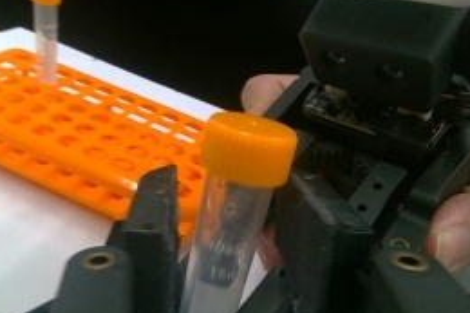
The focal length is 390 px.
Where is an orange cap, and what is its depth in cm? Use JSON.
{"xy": [250, 143], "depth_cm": 8.5}
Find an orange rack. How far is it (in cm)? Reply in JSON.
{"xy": [76, 134], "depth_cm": 29.6}
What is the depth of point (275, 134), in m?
0.087
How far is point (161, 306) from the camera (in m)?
0.078
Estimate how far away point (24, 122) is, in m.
0.301
